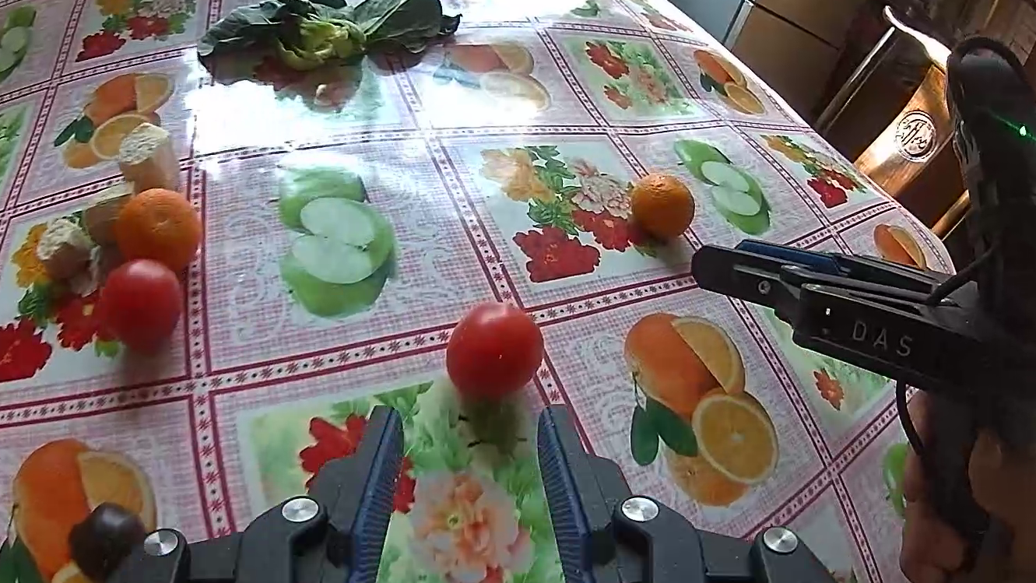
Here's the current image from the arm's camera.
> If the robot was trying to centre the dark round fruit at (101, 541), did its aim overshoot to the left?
no
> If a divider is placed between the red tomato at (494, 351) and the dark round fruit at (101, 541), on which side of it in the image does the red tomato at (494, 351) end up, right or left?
right
